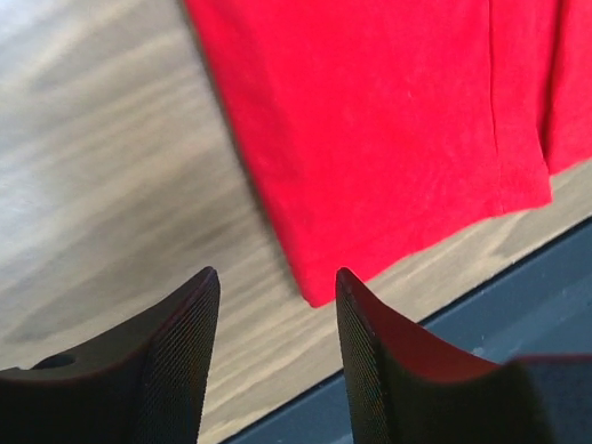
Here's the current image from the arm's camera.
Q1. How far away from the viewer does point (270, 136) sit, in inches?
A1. ~5.9in.

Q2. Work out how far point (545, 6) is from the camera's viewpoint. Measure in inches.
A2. ~6.6in.

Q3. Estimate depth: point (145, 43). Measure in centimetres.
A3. ~13.0cm.

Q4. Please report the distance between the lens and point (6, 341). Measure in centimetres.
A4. ~15.8cm.

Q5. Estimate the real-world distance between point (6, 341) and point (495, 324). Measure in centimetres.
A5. ~24.4cm.

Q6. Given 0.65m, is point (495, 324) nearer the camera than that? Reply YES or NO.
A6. YES.

